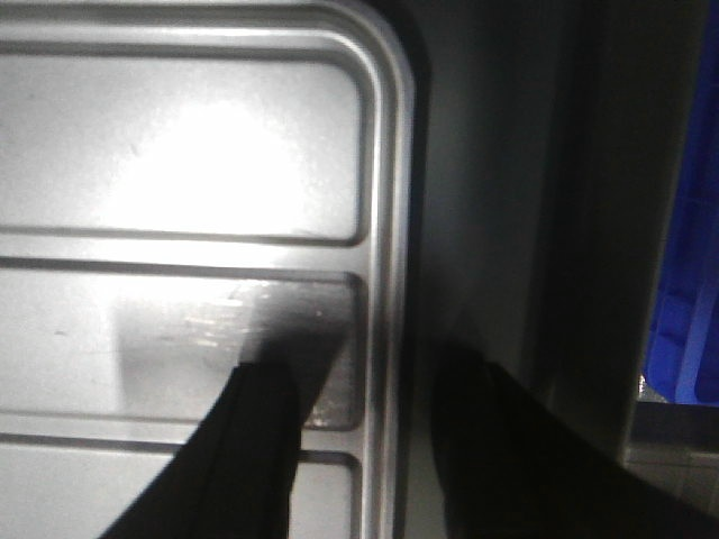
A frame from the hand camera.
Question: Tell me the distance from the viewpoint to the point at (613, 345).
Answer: 110 mm.

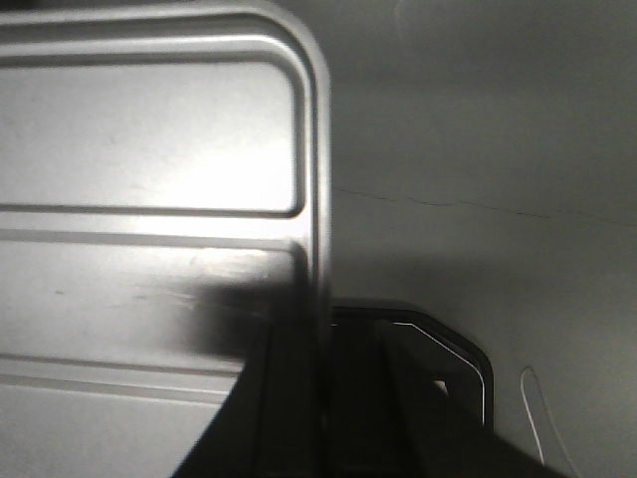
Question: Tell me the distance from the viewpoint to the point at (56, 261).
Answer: 129 mm.

